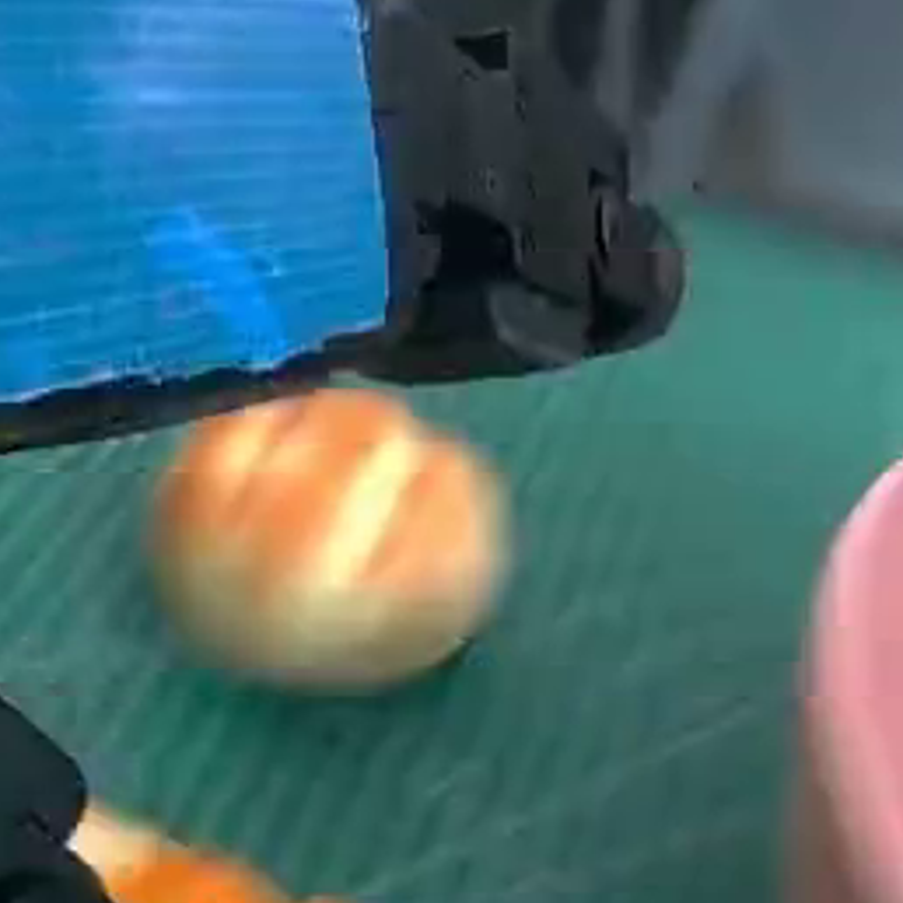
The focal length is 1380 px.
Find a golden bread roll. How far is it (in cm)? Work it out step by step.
Location: (323, 533)
Edges: (152, 540), (505, 540)
Apparent size = 505 - 152 = 353 px
Real size ≈ 8.2 cm
Distance from the camera = focal length * real size / apparent size = 1380 * 8.2 / 353 = 32.1 cm
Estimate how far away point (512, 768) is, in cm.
30.7
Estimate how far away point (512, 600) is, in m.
0.344
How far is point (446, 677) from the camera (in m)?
0.324
